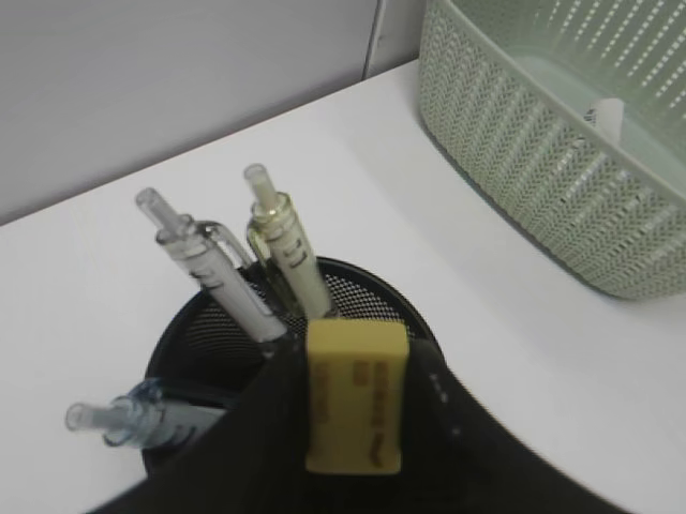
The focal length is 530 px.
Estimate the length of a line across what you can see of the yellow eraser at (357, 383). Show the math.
Actual span ≈ 3.4 cm
Edge pixels: (356, 474), (358, 320)
Span in pixels = √((358 - 356)² + (474 - 320)²) = 154 px
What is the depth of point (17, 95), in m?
0.222
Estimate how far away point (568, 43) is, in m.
0.367
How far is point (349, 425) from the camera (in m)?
0.110
